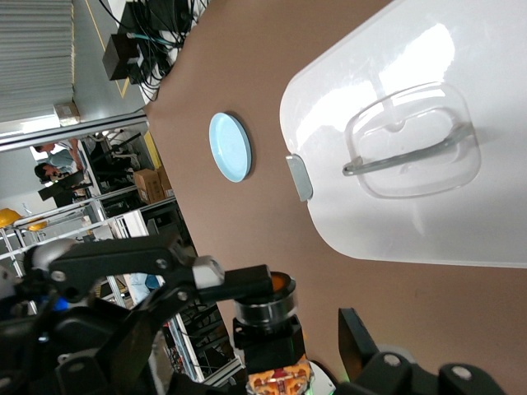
| tip-to-orange switch at [265, 330] offset | right by 1.1 centimeters, then down by 2.8 centimeters, then forward by 3.5 centimeters |
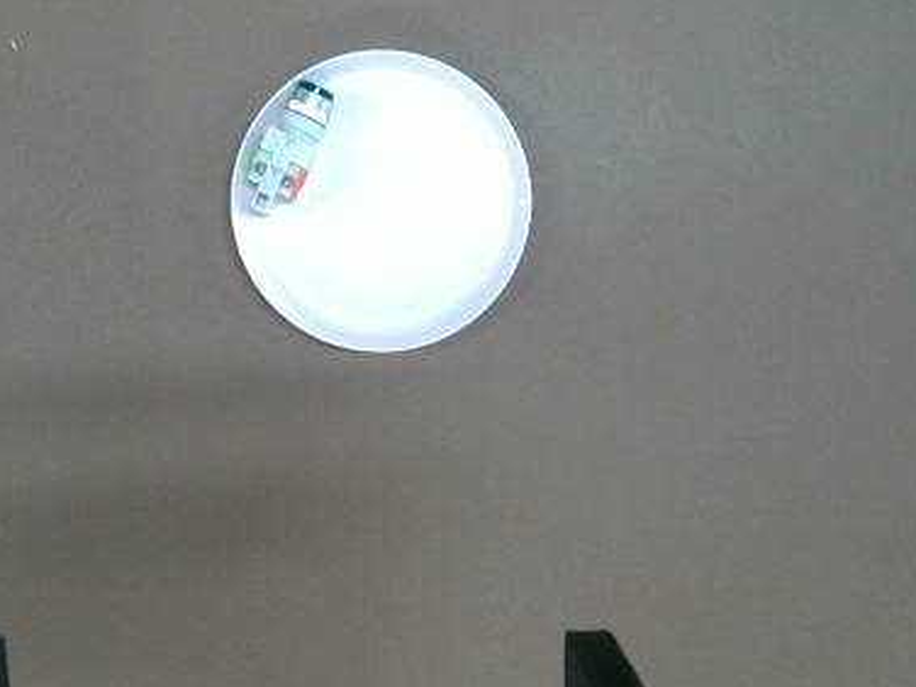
| tip-to-pink-white plate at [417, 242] offset | right by 5.8 centimeters, then up by 5.1 centimeters, then forward by 44.0 centimeters |
